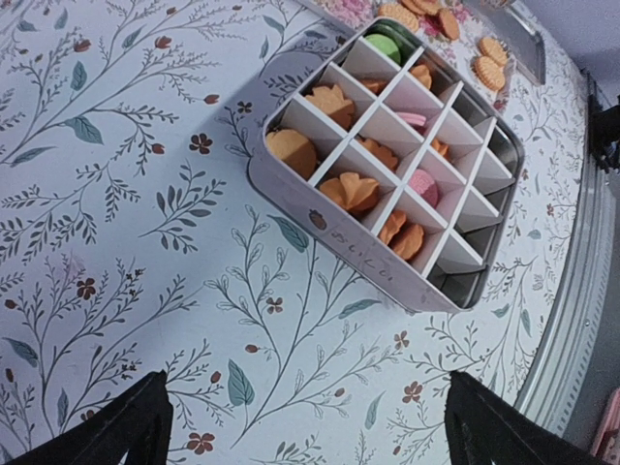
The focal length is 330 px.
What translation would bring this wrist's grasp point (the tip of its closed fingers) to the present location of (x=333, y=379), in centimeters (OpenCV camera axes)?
(1.9, 5.5, 12.3)

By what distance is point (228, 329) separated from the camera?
20.3 centimetres

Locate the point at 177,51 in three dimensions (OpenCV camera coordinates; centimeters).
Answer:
(-10.6, -14.5, 23.2)

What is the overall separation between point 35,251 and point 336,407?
0.238 m

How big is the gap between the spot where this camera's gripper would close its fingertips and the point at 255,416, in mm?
131

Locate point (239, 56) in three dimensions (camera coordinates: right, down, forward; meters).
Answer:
(-0.056, -0.143, 0.247)

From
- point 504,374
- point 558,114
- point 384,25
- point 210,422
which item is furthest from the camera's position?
point 558,114

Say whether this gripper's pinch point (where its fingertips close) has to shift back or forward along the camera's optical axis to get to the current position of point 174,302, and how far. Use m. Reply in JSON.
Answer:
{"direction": "forward", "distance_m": 0.103}

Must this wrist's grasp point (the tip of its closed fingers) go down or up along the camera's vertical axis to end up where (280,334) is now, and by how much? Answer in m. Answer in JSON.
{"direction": "down", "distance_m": 0.020}

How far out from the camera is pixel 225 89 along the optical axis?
0.237 m

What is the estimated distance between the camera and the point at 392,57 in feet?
0.846

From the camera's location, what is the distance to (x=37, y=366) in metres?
0.156

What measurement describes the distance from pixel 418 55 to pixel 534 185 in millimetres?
221

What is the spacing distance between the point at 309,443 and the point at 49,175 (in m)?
0.265

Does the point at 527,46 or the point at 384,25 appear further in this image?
the point at 527,46

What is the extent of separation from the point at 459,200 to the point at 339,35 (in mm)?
197

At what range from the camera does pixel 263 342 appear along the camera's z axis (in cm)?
20.8

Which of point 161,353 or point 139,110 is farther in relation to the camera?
point 139,110

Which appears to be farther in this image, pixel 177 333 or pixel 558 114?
pixel 558 114

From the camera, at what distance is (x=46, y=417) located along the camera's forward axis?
150 millimetres

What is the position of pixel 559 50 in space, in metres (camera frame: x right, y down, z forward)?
(0.532, -0.373, 0.484)

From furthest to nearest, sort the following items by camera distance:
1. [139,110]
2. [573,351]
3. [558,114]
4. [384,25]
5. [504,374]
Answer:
[558,114], [573,351], [504,374], [384,25], [139,110]

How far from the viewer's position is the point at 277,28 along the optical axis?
265mm

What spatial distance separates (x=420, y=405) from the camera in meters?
0.232

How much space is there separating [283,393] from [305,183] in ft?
0.458

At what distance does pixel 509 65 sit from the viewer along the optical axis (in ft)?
1.174

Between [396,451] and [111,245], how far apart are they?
0.263 m
